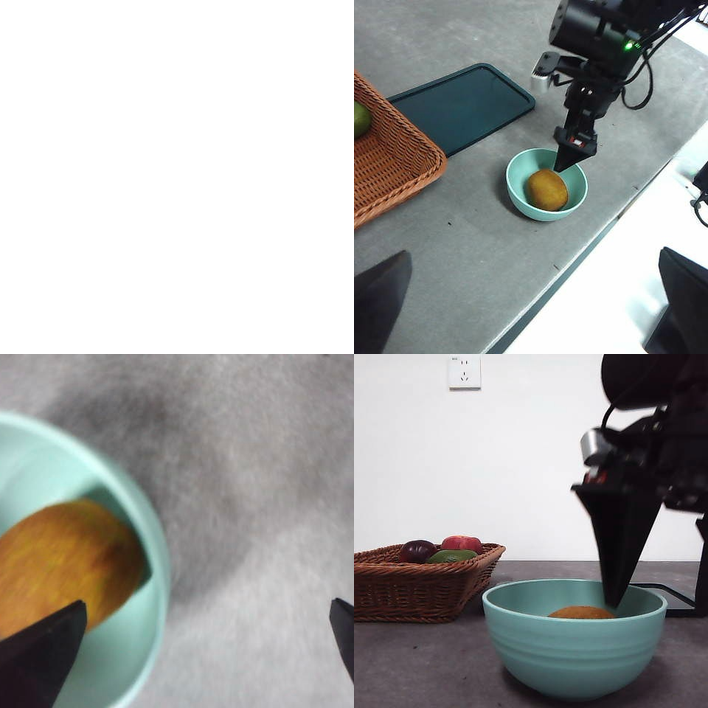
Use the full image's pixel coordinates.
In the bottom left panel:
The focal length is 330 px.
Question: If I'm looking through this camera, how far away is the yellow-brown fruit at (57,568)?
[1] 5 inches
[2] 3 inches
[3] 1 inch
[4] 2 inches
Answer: 1

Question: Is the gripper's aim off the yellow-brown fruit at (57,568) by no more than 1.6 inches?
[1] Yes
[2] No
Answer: 2

